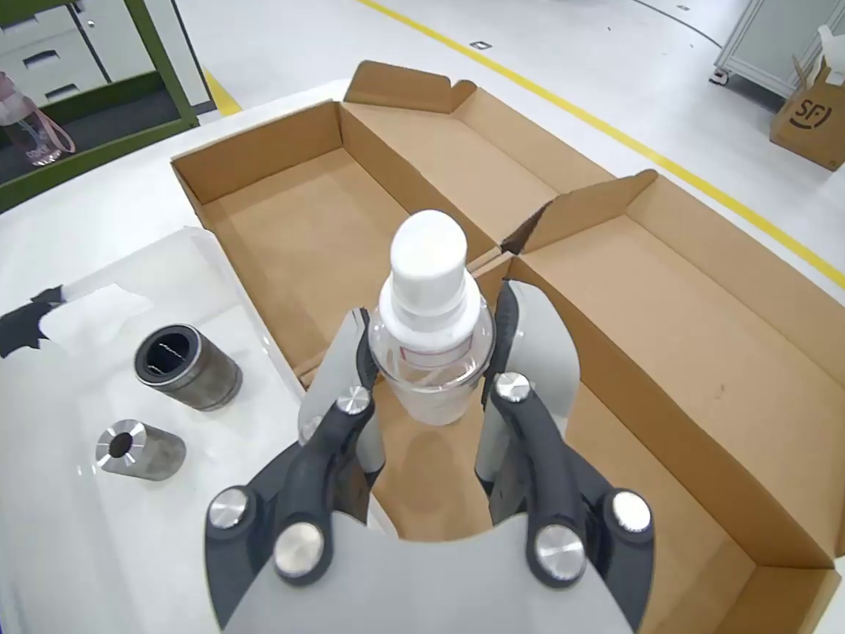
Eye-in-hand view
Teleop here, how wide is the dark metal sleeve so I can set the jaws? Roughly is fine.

54 mm

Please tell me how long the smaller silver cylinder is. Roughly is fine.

60 mm

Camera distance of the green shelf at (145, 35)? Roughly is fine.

614 mm

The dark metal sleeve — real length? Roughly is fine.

82 mm

